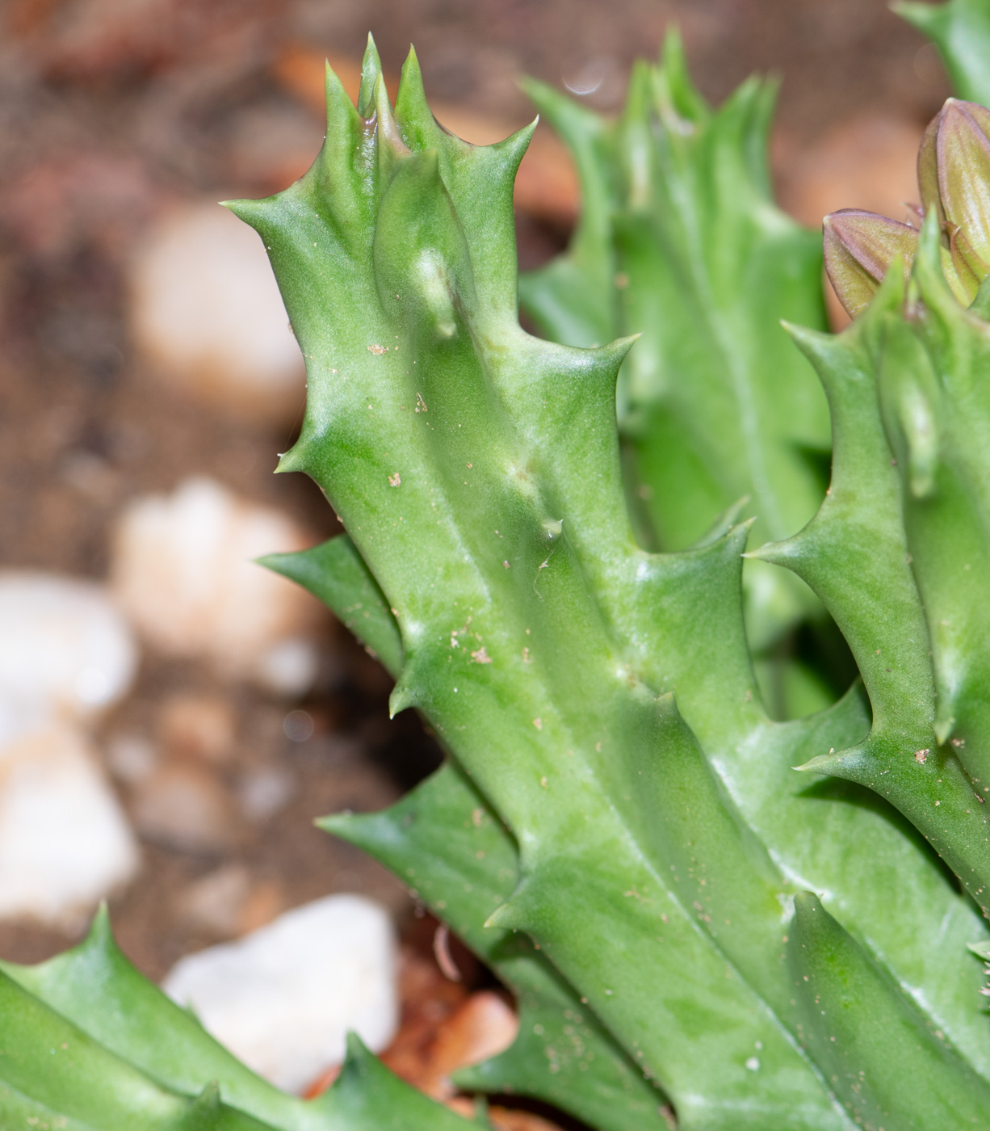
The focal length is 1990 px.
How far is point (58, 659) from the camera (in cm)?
21.1
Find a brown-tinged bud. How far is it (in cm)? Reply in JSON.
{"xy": [863, 254], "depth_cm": 11.3}
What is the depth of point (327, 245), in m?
0.112
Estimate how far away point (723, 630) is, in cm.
12.2
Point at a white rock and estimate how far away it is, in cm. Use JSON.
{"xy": [299, 987], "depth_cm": 17.6}
